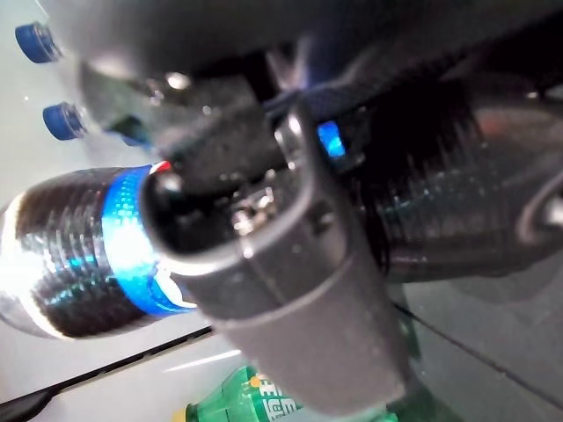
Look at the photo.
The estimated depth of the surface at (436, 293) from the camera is 295 millimetres.
